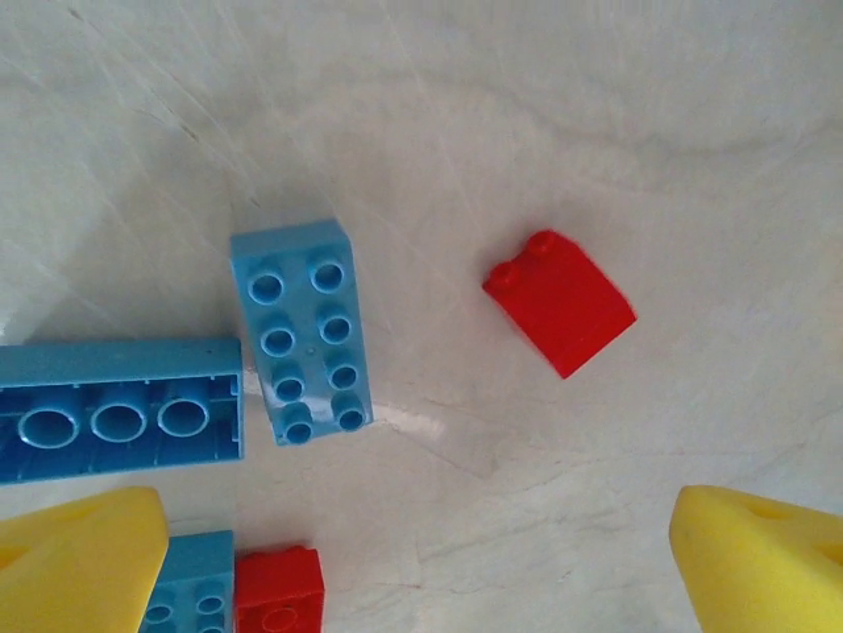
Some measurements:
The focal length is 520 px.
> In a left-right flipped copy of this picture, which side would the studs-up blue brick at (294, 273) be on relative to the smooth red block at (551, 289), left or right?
right
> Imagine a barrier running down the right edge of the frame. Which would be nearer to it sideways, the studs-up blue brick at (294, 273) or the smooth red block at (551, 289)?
the smooth red block
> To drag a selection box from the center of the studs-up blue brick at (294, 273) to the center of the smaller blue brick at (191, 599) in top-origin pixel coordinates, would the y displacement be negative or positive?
positive
